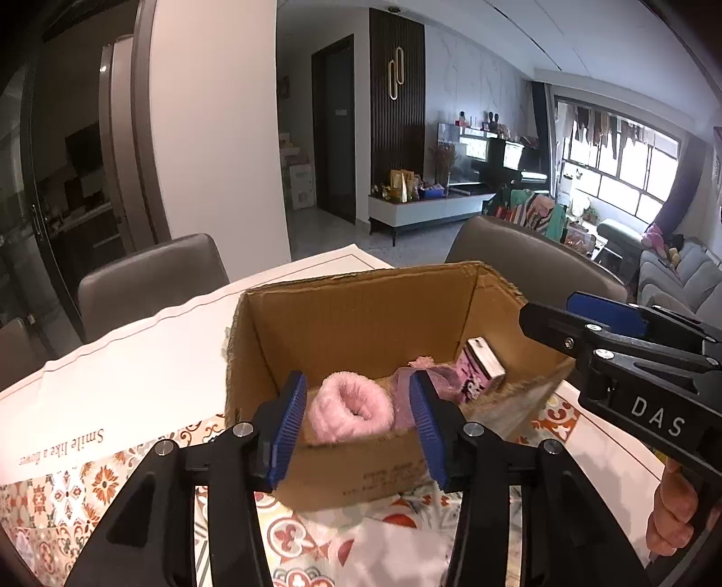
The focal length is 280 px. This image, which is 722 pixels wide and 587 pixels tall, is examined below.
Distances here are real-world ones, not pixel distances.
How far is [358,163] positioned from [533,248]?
238.3cm

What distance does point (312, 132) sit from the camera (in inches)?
111.65

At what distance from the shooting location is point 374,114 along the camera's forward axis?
1.978 metres

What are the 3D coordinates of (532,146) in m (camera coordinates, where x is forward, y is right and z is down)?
(3.128, 2.701, -2.499)

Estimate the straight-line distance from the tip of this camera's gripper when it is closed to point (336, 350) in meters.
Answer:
0.145

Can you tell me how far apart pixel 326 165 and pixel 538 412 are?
3.313 m

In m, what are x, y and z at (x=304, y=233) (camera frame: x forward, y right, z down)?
(2.687, -0.536, -0.741)

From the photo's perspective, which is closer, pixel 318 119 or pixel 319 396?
pixel 319 396

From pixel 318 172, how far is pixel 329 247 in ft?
4.514

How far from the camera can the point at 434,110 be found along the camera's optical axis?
2245 mm

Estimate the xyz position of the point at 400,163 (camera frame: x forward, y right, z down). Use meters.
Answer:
(2.374, 0.407, -1.374)

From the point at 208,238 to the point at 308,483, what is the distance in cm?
50.7

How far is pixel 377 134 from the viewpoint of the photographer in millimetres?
2104

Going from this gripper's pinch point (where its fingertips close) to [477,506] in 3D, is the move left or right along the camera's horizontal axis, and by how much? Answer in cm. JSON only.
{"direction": "right", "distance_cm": 2.8}

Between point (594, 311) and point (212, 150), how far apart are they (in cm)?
131.9

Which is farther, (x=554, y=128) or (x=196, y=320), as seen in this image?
(x=554, y=128)

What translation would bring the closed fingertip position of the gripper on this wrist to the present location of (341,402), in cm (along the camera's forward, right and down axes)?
(10.1, -1.4, 4.7)

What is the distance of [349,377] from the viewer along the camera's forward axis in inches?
9.97

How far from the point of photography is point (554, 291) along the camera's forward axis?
37.0 cm

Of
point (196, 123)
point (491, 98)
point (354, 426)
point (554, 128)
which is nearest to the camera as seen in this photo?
point (354, 426)

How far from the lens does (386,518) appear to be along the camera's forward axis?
19.4 cm

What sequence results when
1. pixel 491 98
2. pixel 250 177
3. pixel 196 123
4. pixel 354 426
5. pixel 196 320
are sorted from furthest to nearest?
pixel 491 98
pixel 250 177
pixel 196 123
pixel 196 320
pixel 354 426

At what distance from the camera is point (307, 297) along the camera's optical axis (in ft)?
0.761

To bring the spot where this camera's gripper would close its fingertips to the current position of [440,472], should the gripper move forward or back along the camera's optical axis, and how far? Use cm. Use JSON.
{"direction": "back", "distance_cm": 6.2}

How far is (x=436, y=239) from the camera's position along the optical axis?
2530mm

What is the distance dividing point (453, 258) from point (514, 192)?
895 mm

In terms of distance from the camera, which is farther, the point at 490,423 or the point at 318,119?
the point at 318,119
